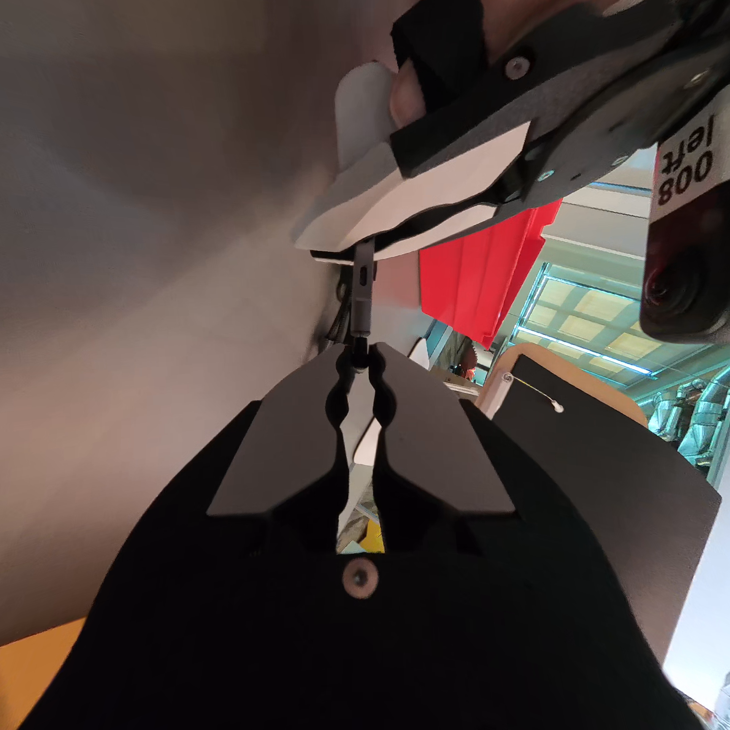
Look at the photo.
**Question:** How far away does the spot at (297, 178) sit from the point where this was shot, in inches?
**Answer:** 6.4in

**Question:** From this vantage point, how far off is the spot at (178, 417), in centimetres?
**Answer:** 16.4cm

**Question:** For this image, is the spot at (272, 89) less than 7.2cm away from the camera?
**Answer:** No

